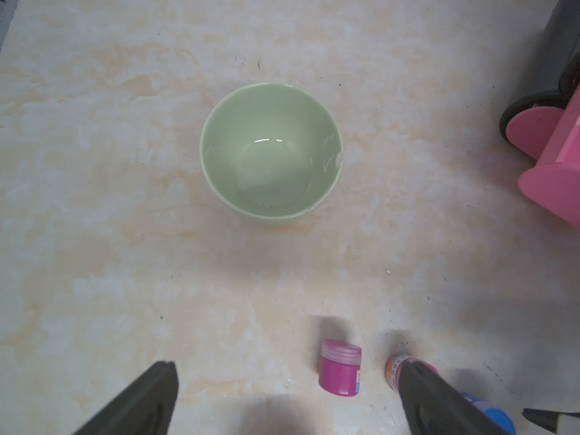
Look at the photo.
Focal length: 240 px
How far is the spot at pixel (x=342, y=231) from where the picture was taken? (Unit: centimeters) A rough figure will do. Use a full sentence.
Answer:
In this image, the depth of the spot at pixel (x=342, y=231) is roughly 25 centimeters.
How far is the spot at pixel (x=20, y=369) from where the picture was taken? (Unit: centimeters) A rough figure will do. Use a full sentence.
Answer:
In this image, the depth of the spot at pixel (x=20, y=369) is roughly 19 centimeters.
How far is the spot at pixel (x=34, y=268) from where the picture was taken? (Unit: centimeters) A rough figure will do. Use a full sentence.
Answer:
In this image, the depth of the spot at pixel (x=34, y=268) is roughly 21 centimeters.
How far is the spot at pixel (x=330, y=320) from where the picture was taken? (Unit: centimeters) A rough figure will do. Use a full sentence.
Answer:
In this image, the depth of the spot at pixel (x=330, y=320) is roughly 22 centimeters.
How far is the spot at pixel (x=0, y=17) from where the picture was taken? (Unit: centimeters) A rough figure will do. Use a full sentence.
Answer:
In this image, the depth of the spot at pixel (x=0, y=17) is roughly 26 centimeters.
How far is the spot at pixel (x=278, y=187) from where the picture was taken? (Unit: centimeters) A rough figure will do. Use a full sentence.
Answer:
In this image, the depth of the spot at pixel (x=278, y=187) is roughly 25 centimeters.
